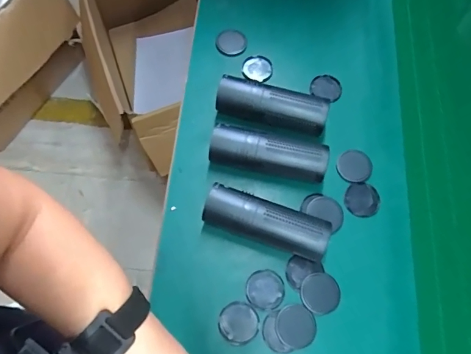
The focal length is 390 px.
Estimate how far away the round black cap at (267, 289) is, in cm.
51.1
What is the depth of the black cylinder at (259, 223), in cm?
52.2
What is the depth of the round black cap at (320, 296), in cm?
50.8
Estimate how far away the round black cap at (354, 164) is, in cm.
57.5
